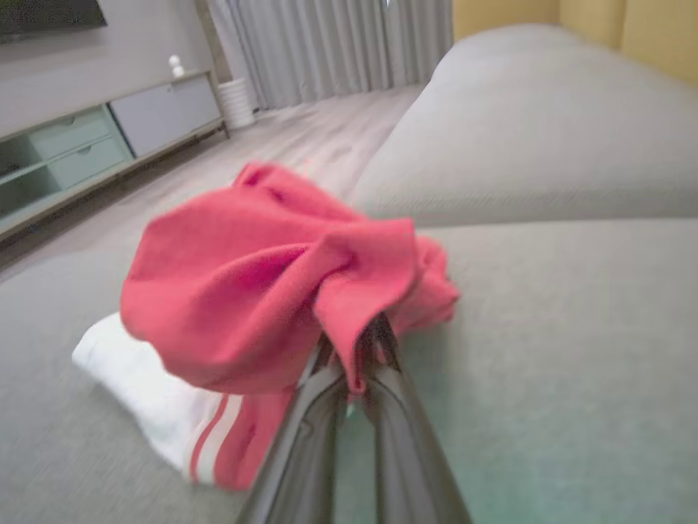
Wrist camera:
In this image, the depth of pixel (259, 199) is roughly 18 cm.
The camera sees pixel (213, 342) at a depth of 12 cm.
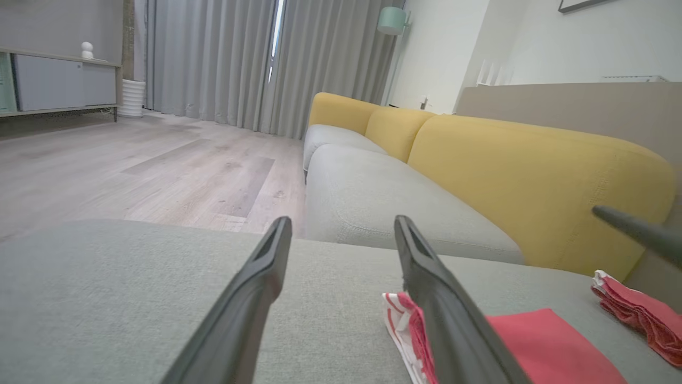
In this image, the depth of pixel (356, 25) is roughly 320 cm.
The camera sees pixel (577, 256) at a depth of 65 cm.
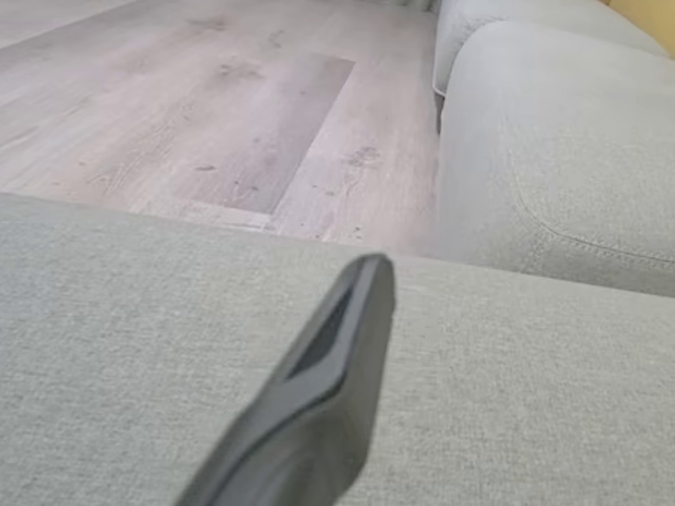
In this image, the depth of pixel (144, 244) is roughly 41 cm.
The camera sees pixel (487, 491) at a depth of 25 cm.
